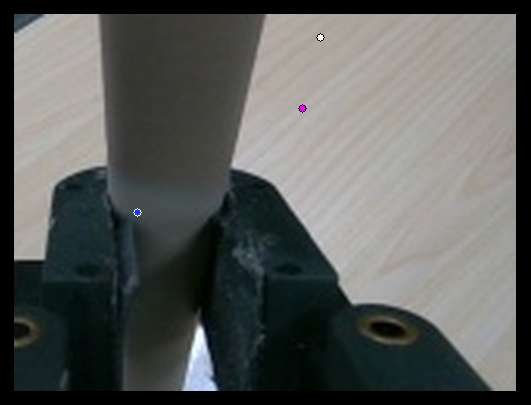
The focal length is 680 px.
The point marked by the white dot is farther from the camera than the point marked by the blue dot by 48.3 cm.
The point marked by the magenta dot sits 52.4 cm from the camera.
